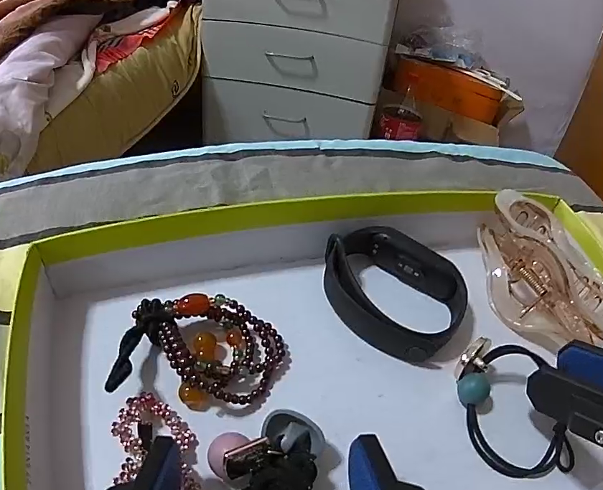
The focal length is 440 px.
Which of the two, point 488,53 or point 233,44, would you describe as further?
point 488,53

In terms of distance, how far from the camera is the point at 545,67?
114.2cm

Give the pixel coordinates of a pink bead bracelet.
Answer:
(148, 412)

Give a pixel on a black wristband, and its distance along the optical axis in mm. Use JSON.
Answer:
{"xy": [395, 288], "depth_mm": 199}

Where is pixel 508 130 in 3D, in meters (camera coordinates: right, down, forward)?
(0.674, -0.399, 1.309)

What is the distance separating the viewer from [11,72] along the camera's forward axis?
0.472 metres

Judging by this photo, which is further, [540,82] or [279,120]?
[540,82]

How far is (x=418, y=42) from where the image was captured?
1.139 m

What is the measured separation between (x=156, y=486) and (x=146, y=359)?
76 millimetres

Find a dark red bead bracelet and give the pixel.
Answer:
(227,349)

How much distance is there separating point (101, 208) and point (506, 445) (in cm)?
22.2

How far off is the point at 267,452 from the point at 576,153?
1.353 m

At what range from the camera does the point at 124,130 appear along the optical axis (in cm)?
73.5

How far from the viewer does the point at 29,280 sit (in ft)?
0.463

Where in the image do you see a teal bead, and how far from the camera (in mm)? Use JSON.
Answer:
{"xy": [474, 388], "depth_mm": 152}

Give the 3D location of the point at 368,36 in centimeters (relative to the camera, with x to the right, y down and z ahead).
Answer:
(13.8, -42.3, 81.1)

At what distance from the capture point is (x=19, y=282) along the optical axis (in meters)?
0.133

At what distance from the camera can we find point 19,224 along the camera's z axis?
0.664 ft

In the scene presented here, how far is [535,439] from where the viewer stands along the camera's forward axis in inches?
5.95

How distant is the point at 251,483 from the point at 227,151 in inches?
7.93

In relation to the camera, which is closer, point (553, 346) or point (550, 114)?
point (553, 346)
